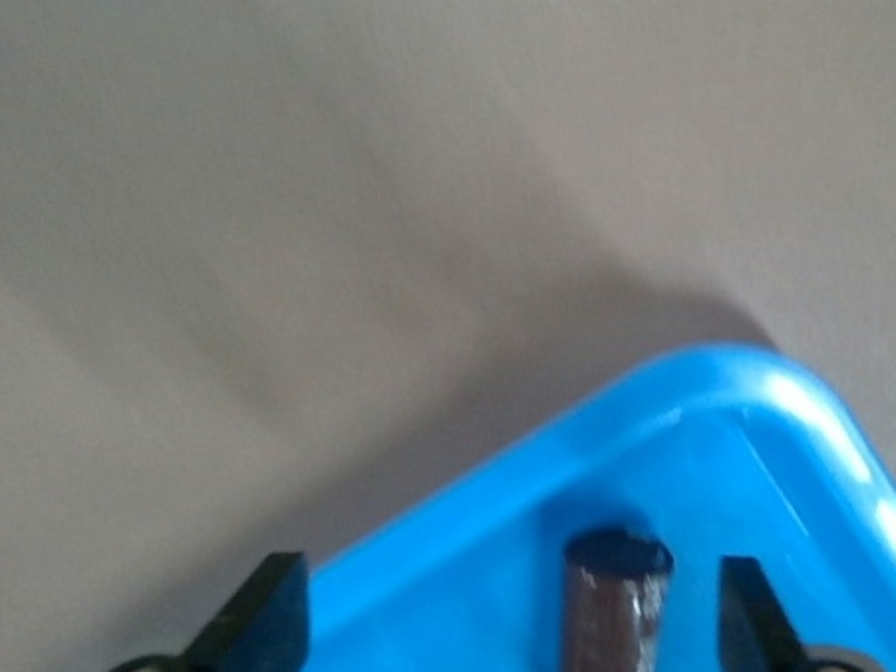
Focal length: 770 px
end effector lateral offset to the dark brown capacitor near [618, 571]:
Right: 25 millimetres.
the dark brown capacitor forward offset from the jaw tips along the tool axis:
27 millimetres.
